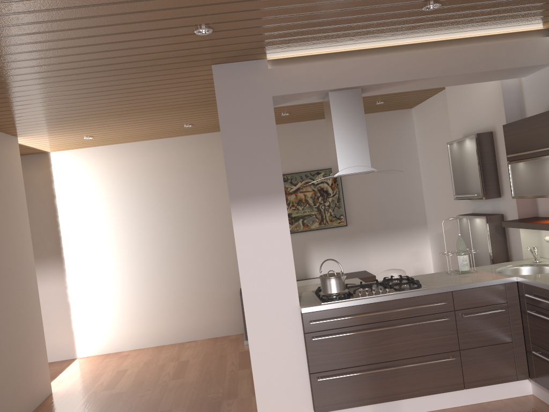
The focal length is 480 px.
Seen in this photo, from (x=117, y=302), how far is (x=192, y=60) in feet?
13.2

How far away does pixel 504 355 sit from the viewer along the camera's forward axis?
345cm

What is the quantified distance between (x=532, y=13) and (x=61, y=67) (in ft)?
10.2

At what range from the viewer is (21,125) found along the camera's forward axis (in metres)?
4.48

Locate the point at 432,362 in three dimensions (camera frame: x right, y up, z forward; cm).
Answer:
(112, -111, 338)

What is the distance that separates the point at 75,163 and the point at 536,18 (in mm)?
5335

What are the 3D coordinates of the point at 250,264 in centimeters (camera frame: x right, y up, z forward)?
(-17, -42, 341)

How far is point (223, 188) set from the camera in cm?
632

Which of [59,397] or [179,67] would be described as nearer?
[179,67]

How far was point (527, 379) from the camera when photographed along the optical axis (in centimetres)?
354

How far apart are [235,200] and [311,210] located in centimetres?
308

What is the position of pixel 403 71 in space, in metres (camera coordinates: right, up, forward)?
(0.95, 0.99, 3.48)

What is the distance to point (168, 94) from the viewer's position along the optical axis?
4.05 meters

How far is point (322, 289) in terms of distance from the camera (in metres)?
3.51

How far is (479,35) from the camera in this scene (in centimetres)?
353

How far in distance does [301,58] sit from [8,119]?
2647mm

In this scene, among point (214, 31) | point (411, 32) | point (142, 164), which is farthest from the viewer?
point (142, 164)

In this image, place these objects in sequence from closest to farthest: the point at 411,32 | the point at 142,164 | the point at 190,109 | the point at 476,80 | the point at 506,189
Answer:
the point at 411,32 < the point at 476,80 < the point at 506,189 < the point at 190,109 < the point at 142,164

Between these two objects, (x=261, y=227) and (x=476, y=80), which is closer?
(x=261, y=227)

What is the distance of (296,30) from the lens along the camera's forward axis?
293 centimetres

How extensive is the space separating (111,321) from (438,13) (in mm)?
5288

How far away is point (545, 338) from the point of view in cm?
321

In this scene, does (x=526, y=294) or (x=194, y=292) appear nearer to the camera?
(x=526, y=294)
